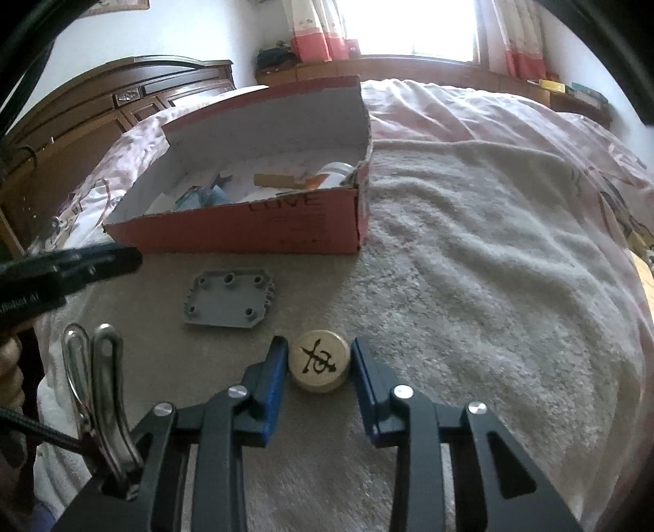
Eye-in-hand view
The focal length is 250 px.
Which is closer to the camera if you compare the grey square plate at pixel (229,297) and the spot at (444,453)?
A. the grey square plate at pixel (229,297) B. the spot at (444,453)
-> B
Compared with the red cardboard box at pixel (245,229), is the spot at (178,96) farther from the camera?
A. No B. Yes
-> B
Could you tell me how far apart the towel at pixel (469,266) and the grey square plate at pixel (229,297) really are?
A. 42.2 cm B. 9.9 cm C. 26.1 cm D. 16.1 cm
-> D
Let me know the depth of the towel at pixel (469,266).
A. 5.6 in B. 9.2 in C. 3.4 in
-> A
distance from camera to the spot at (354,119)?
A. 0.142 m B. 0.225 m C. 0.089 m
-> B
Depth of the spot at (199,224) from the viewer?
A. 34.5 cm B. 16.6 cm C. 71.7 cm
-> B
